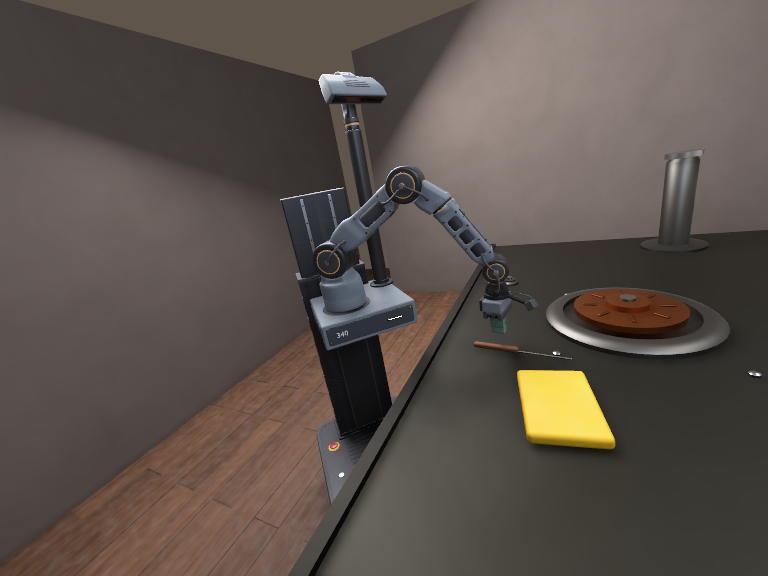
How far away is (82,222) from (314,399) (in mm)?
1587

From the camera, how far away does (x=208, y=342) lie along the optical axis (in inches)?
89.14

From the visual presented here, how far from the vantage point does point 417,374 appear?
2.947 ft

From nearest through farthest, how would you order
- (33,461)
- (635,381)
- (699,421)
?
(699,421), (635,381), (33,461)

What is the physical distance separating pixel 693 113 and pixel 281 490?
11.212 ft

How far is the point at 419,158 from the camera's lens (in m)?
3.10

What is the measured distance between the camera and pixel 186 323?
83.81 inches

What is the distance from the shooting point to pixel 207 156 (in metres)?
2.26

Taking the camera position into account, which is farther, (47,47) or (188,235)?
(188,235)

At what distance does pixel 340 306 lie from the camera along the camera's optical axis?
100.7 cm

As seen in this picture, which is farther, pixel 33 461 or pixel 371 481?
pixel 33 461

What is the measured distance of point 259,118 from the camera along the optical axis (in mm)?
2664

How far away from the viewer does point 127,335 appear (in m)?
1.83

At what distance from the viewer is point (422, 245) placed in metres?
3.42

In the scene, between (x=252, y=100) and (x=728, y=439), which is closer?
(x=728, y=439)

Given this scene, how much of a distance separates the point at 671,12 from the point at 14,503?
4475mm

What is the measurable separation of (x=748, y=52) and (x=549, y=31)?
1182 mm

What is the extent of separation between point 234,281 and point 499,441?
227.8cm

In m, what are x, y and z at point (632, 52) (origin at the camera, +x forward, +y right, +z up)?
(2.225, 1.703, 1.614)

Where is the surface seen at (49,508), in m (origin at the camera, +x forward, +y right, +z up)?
(1.548, -1.594, -1.051)

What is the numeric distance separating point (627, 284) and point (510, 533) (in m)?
1.10

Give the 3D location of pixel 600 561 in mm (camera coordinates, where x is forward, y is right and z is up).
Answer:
(447, 298, -376)

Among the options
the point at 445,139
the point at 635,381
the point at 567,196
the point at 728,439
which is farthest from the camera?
the point at 445,139
